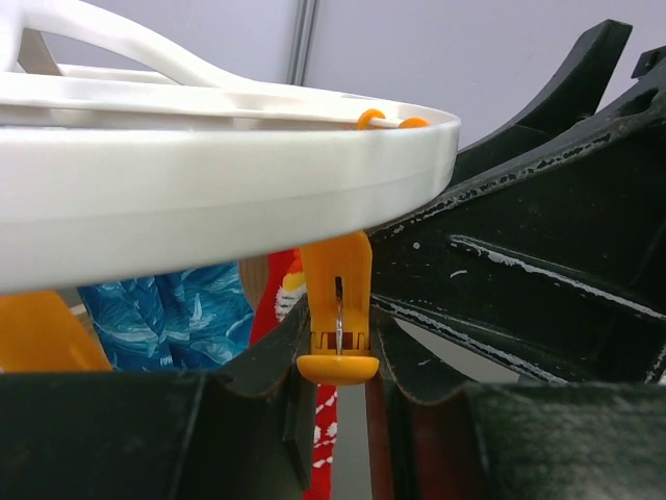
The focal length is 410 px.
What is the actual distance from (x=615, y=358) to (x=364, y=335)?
0.060m

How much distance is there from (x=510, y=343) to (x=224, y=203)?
0.260ft

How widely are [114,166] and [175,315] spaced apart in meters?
0.424

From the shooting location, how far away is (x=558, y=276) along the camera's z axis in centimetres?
9.7

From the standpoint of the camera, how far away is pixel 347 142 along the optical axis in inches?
2.57

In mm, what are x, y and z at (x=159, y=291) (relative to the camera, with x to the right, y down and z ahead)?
(-186, 42, 421)

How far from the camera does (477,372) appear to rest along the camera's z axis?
687 millimetres

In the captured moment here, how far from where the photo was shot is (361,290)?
0.325 ft

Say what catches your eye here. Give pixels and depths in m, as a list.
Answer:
- orange plastic peg [335, 314]: 0.101 m

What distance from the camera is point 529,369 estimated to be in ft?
0.312

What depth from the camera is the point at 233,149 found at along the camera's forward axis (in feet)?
0.181

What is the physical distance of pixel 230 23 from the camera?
709mm

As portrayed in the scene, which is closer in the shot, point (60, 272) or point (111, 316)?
point (60, 272)

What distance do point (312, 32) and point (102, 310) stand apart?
681 millimetres

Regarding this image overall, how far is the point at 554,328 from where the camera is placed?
9.9 centimetres

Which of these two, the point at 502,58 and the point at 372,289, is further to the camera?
the point at 502,58

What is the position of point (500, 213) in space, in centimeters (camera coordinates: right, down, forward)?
(3.8, -0.9, 9.6)

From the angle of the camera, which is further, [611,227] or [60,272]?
[611,227]
